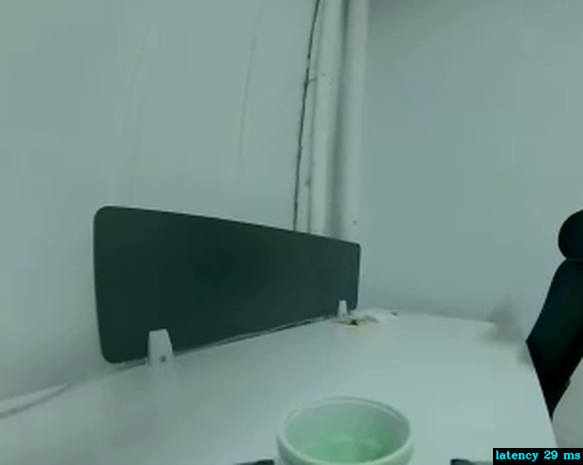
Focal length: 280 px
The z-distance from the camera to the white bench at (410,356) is 47 centimetres.
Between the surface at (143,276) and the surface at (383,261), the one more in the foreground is the surface at (143,276).
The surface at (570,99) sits 79 centimetres from the camera.
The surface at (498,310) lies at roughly 82 centimetres from the camera.
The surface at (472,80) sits 101 centimetres from the camera.
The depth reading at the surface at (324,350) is 52 centimetres.
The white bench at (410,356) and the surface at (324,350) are 17 centimetres apart.
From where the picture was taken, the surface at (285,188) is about 93 centimetres away.
